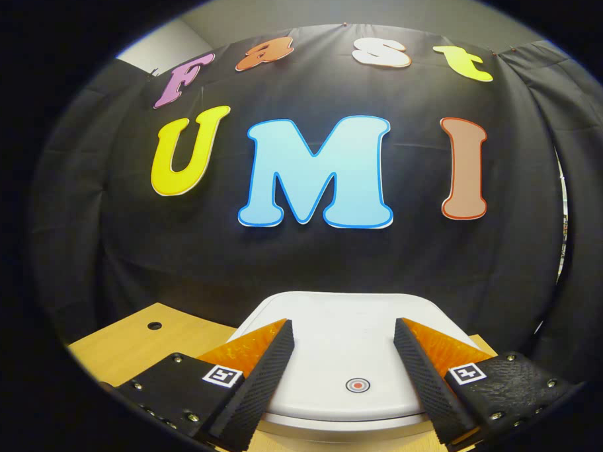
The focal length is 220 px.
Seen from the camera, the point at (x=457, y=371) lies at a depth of 4.8 centimeters.
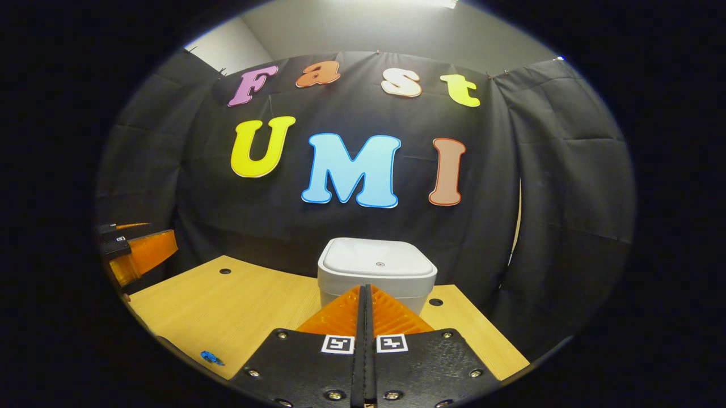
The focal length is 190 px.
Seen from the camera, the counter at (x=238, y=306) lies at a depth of 36.6 centimeters.
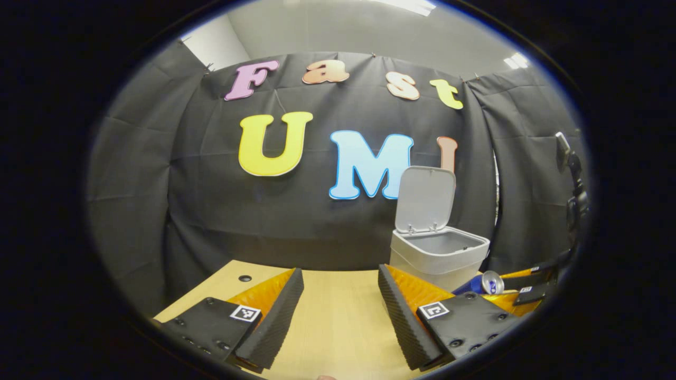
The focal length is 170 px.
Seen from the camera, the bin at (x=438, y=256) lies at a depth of 25.2 centimeters.
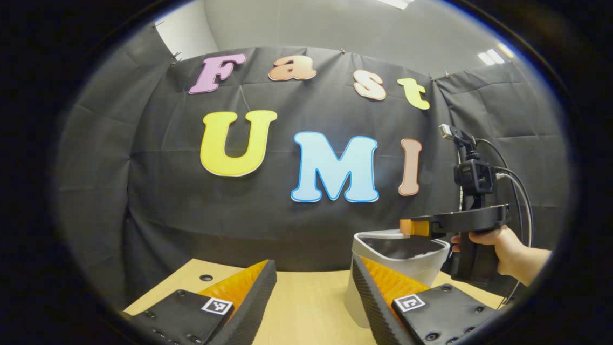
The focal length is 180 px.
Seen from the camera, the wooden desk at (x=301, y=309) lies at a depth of 37.5 centimeters.
